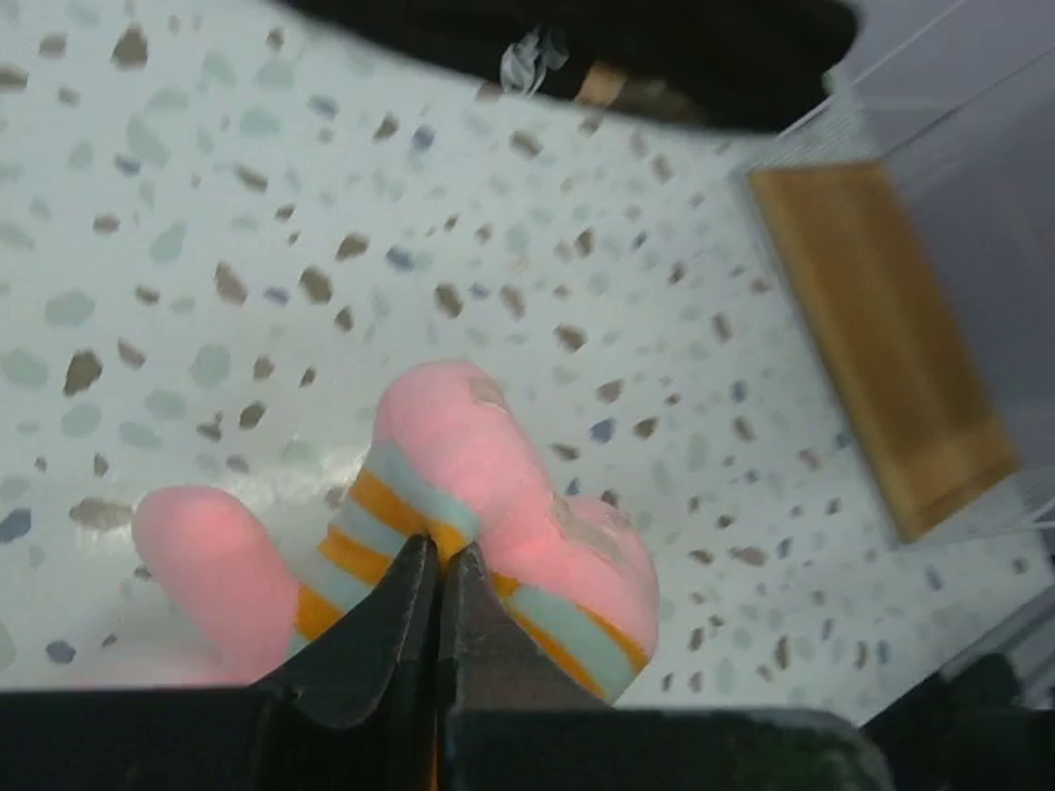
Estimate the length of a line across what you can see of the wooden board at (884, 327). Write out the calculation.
True size ≈ 28.6 cm
Endpoints: (815, 168), (963, 506)
Size in pixels = √((963 - 815)² + (506 - 168)²) = 369 px
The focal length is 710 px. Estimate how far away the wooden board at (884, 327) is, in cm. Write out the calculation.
Depth = focal length × true size / size in pixels = 710 × 28.6 / 369 = 55.0 cm
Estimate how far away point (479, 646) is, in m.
0.089
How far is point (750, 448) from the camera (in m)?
0.456
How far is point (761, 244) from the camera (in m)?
0.518
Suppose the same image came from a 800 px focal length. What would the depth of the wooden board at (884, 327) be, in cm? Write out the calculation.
Depth = focal length × true size / size in pixels = 800 × 28.6 / 369 = 62.0 cm
